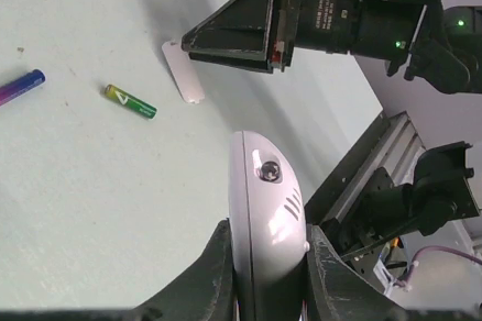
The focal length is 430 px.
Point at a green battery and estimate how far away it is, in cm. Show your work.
Pixel: (113, 92)
Endpoints: (106, 89), (155, 114)
Apparent size = sqrt((155 - 106)^2 + (114 - 89)^2) = 55 px
True size ≈ 4.3 cm
Depth = focal length * true size / apparent size = 430 * 4.3 / 55 = 33.6 cm
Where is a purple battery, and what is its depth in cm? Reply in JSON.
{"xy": [6, 92], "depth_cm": 27.8}
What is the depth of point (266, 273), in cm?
10.1
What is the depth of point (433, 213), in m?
0.485
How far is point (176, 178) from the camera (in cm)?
36.8
